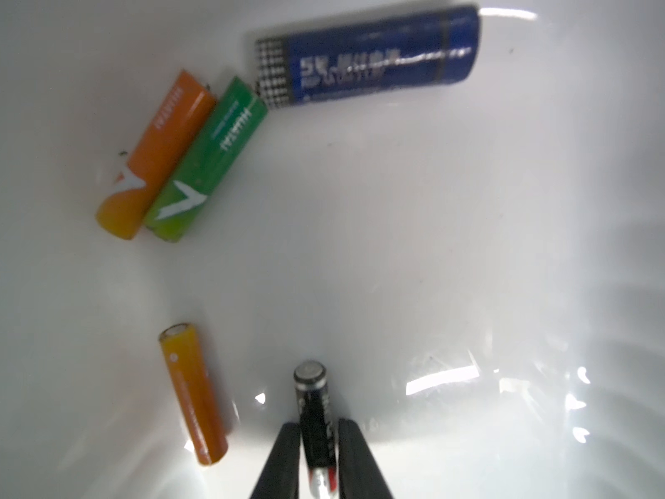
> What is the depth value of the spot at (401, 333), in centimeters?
Roughly 8 cm.
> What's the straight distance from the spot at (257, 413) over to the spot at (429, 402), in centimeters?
That's roughly 6 cm.
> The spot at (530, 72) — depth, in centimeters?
Looks like 7 cm.
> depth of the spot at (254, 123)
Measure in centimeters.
It's about 7 cm away.
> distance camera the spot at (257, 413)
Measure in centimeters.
Close to 9 cm.
